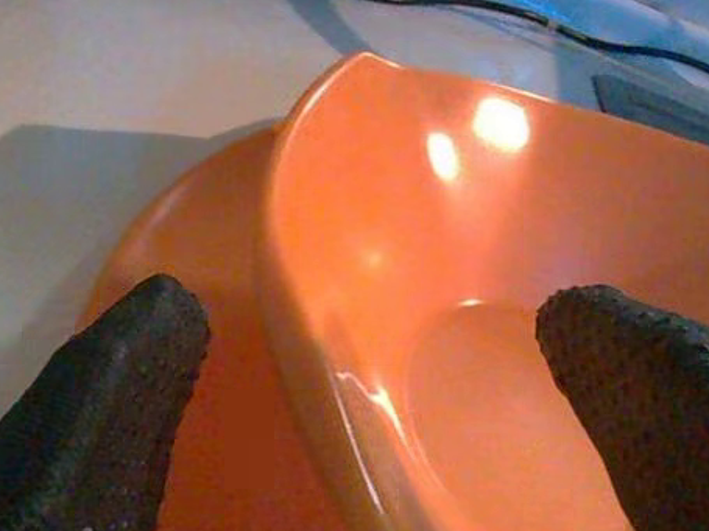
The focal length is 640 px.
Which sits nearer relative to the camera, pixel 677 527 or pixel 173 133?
pixel 677 527

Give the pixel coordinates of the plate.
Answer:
[215, 485]

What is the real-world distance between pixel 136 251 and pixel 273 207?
0.07 metres

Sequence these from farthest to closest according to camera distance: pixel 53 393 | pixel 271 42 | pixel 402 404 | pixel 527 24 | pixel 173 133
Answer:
pixel 527 24 → pixel 271 42 → pixel 173 133 → pixel 402 404 → pixel 53 393

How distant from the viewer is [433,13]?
403 millimetres

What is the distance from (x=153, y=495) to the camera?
0.08 meters

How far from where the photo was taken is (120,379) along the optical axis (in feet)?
0.23

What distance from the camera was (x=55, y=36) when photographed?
9.33 inches

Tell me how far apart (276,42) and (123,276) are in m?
0.18

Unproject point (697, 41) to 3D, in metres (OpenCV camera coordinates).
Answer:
(0.255, -0.167, 0.478)

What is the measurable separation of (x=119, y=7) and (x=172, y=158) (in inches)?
4.00

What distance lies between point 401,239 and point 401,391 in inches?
1.66

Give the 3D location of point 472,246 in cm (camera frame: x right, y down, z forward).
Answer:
(3.6, -0.6, 19.8)

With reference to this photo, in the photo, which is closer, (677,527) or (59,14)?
(677,527)

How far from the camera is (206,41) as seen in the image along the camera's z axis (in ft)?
0.91

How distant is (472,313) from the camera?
0.20 meters

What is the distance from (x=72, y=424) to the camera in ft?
0.21

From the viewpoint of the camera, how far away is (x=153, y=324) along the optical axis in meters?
0.08
